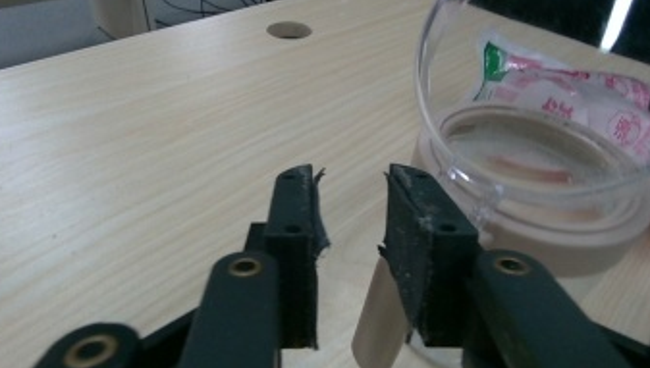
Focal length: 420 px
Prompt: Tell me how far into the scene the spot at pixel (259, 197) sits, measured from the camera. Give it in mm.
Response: About 258 millimeters

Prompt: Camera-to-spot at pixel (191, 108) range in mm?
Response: About 324 millimeters

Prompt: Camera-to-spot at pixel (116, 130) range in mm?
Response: About 297 millimeters

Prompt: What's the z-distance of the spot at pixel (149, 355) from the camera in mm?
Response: About 64 millimeters

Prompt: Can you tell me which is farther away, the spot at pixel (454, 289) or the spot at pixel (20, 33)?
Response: The spot at pixel (20, 33)

